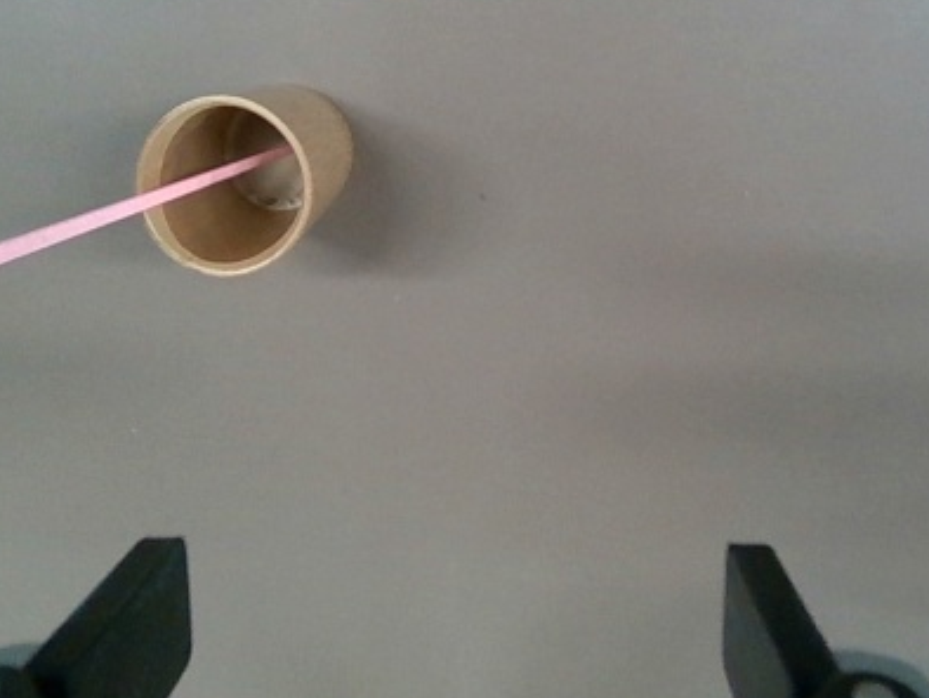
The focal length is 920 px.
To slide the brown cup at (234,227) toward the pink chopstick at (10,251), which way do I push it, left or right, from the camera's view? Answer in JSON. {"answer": "left"}
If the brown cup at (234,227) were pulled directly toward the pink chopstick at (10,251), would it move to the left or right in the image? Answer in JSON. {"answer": "left"}
